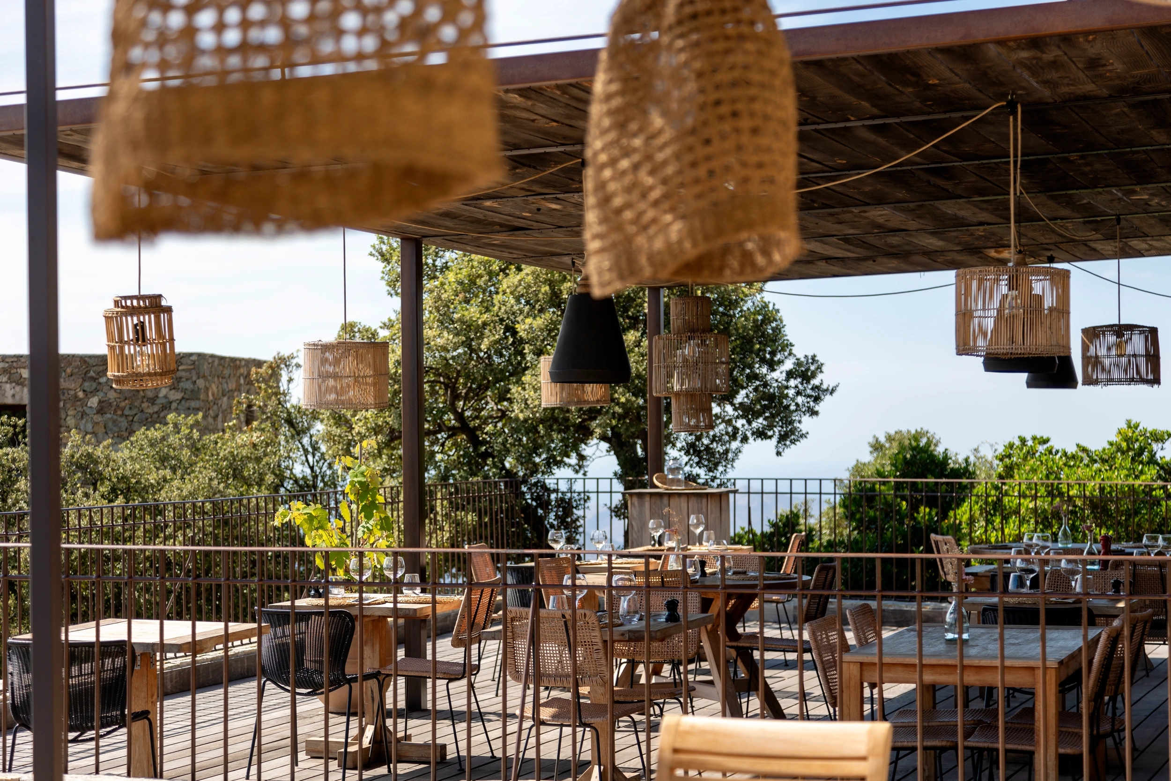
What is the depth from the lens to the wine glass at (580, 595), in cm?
485.9
